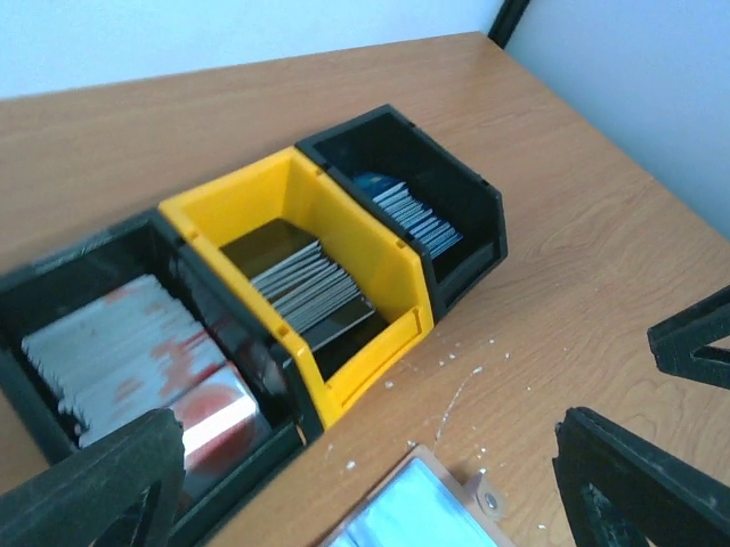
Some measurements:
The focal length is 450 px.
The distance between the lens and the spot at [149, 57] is 47.0 centimeters.
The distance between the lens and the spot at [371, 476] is 30.7 centimeters.
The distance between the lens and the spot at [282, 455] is 26.4 centimeters.
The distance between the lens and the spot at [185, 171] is 42.0 centimeters.
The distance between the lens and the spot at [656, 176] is 67.2 centimeters.
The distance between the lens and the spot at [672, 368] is 21.1 centimeters.
